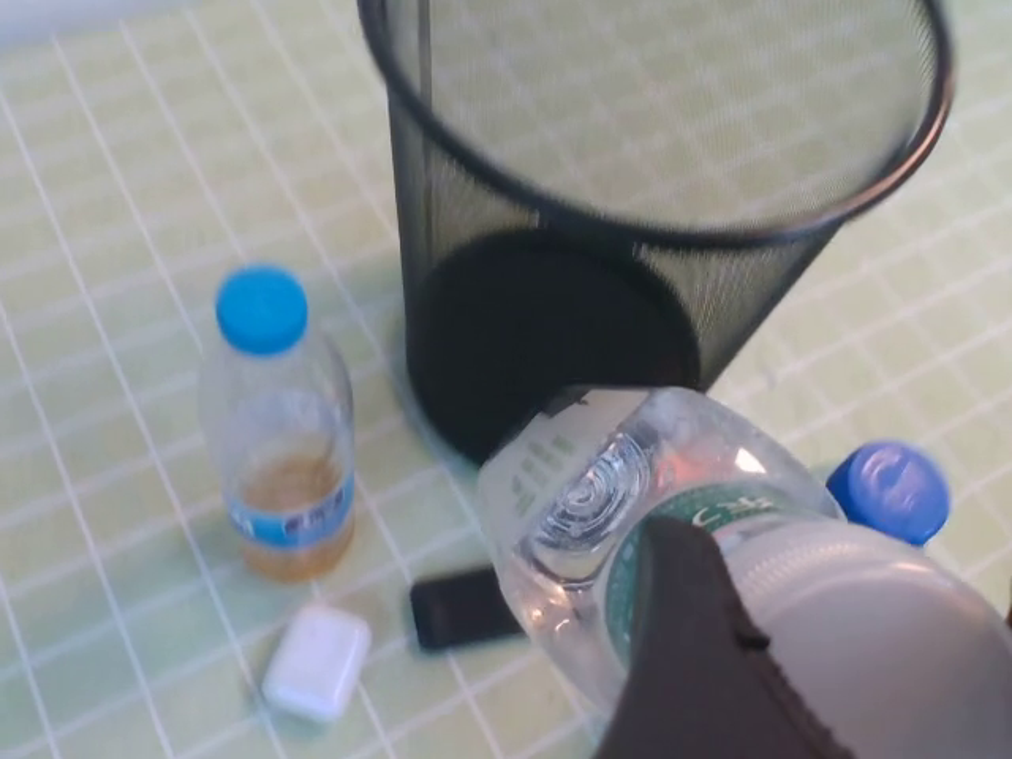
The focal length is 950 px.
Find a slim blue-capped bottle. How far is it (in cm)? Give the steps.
Location: (277, 427)
Edge pixels: (203, 426), (353, 419)
Apparent size = √((353 - 203)² + (426 - 419)²) = 150 px
Physical size ≈ 6.2 cm
Distance = focal length · physical size / apparent size = 950 · 6.2 / 150 = 39.3 cm
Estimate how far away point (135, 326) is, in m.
0.59
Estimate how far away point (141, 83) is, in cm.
69.1
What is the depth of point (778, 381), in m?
0.61
